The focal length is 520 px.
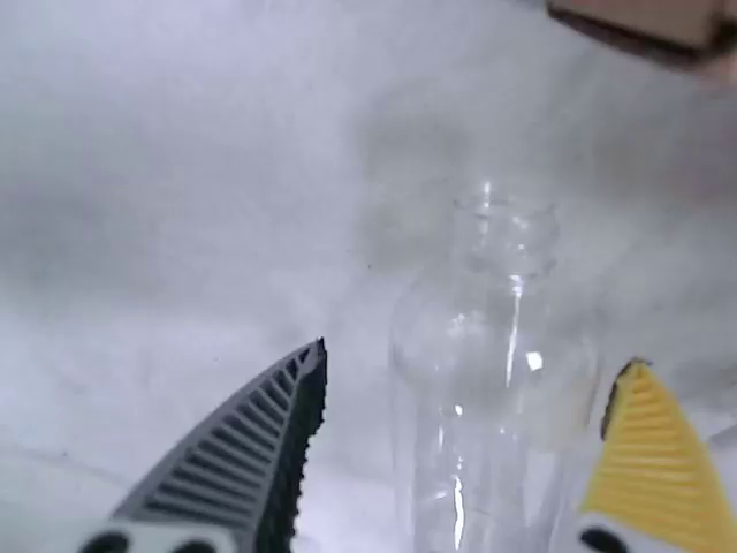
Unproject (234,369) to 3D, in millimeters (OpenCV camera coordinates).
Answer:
(-36, 24, 139)

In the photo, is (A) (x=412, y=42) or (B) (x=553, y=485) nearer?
(A) (x=412, y=42)

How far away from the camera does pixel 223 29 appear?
9.7cm

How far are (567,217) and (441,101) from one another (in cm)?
4.1

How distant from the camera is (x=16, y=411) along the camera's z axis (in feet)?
0.478

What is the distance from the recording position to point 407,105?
10.5 cm

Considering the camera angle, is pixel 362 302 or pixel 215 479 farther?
pixel 362 302

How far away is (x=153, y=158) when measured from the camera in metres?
0.110

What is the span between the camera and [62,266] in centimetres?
12.2

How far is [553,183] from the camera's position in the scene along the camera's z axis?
11.6 cm

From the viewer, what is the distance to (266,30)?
0.320ft

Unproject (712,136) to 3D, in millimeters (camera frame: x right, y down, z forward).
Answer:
(75, -31, 115)

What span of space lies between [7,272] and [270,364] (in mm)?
65

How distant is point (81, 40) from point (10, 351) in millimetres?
83

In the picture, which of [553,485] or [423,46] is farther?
[553,485]

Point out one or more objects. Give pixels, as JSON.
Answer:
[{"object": "clear bottle", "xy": [495, 381]}]

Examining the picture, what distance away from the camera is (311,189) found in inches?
4.47

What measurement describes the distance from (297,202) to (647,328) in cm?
9.7
